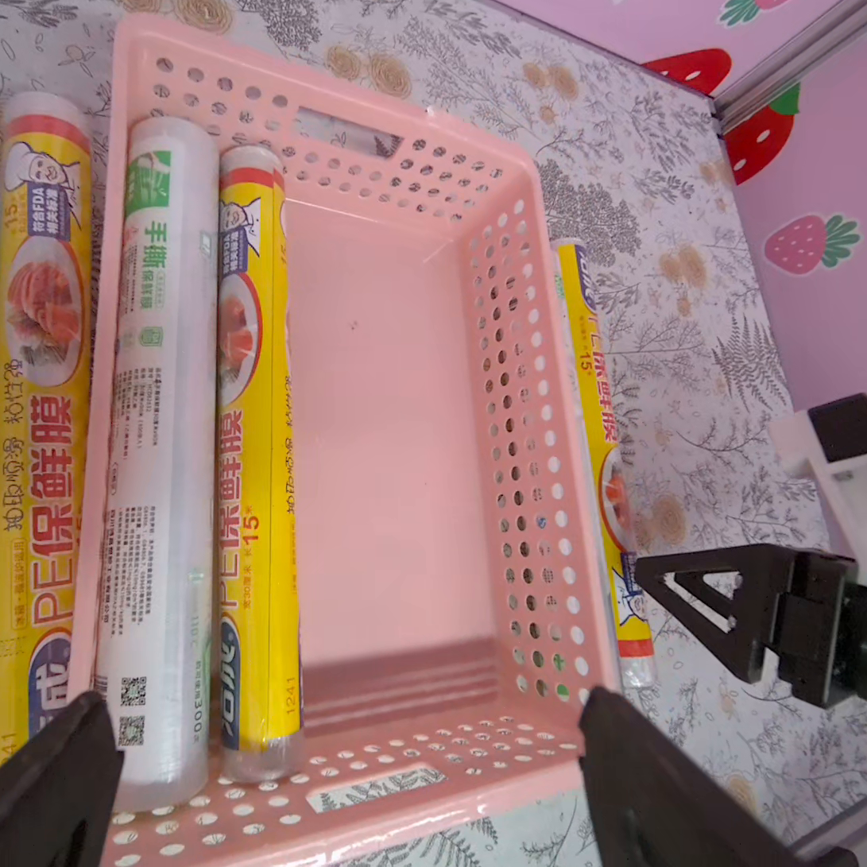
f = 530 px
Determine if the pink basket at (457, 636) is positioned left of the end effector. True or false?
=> false
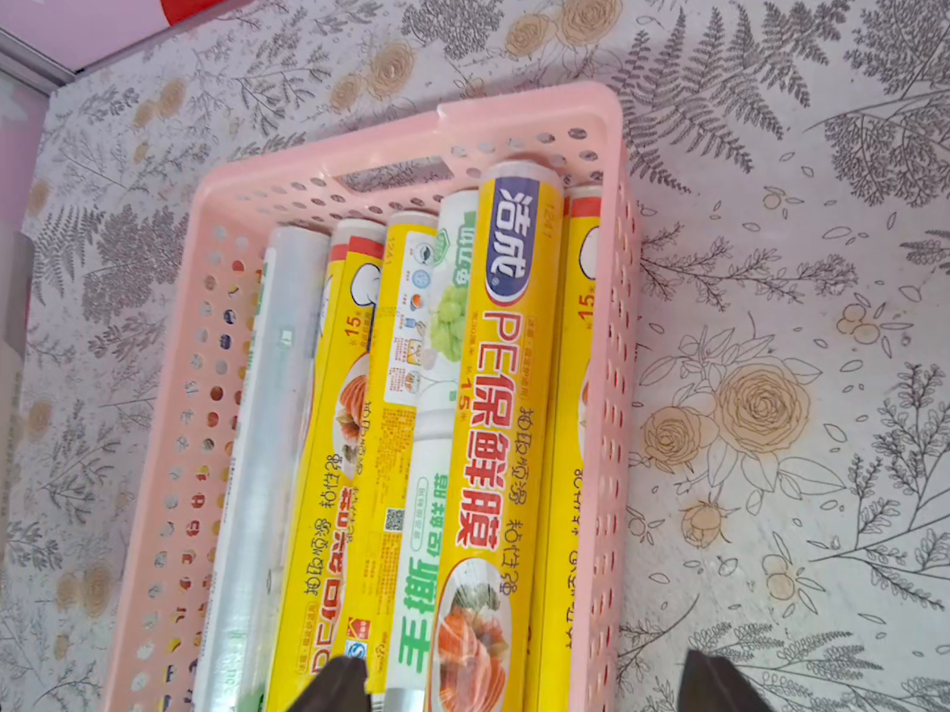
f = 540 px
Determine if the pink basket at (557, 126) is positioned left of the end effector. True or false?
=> false
